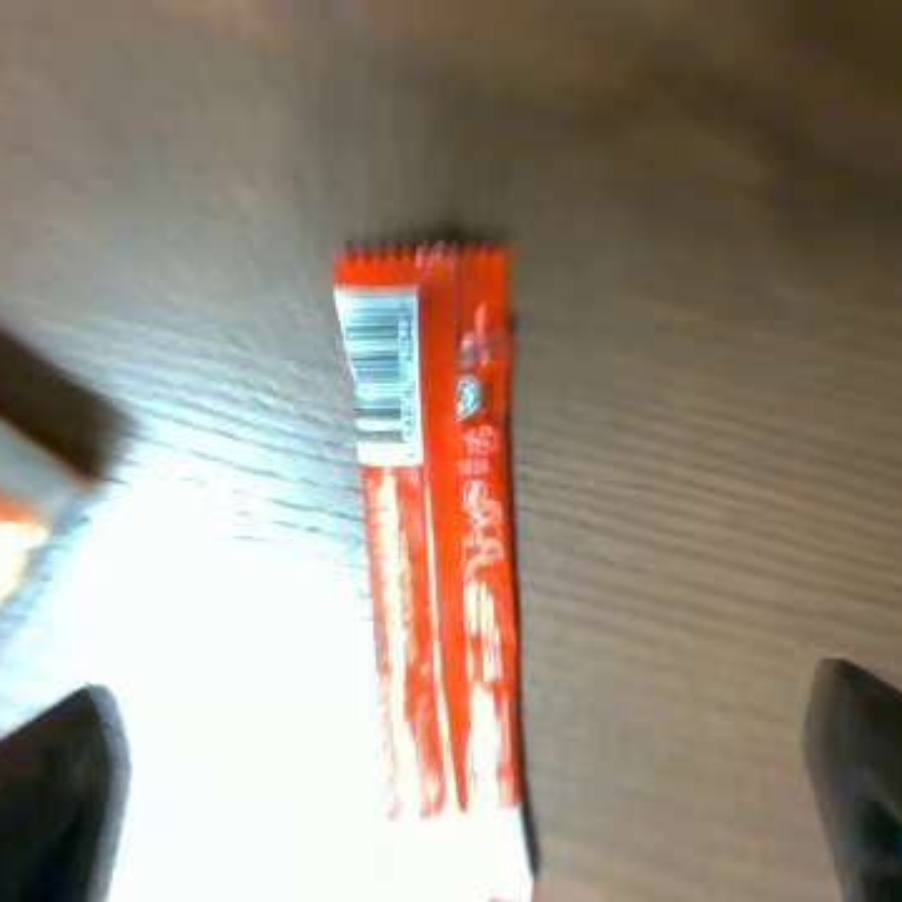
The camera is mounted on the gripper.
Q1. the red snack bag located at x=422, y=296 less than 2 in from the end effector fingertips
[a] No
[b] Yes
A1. a

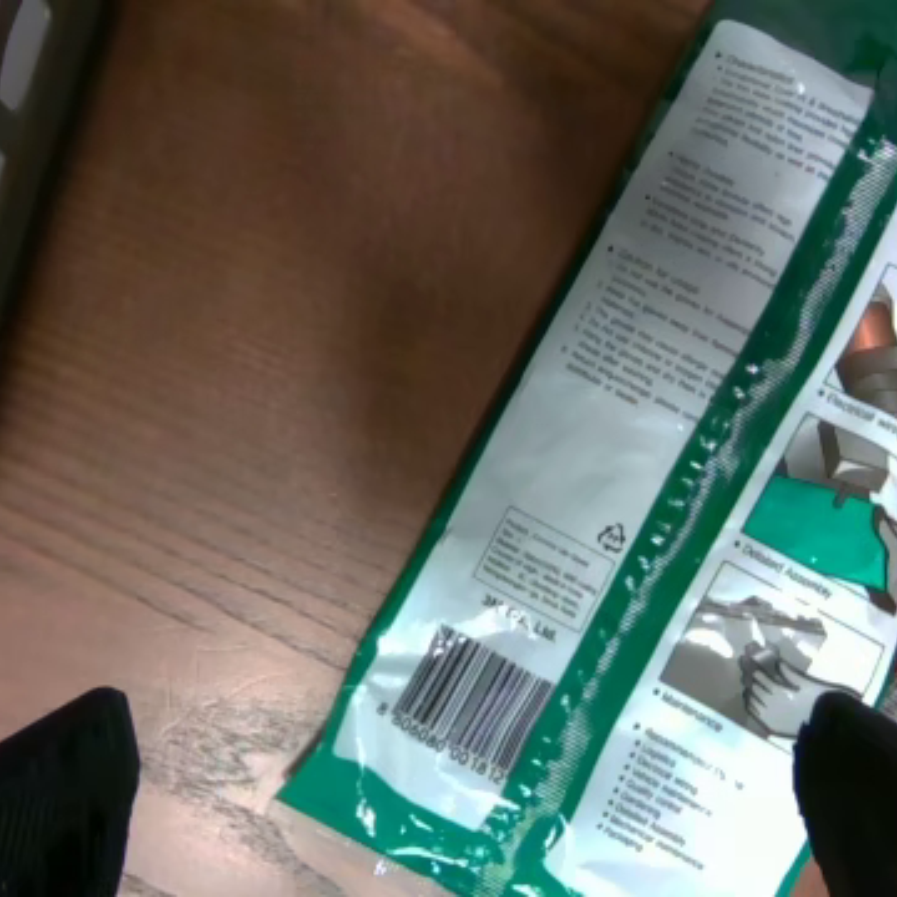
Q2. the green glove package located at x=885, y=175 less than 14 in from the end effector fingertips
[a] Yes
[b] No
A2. a

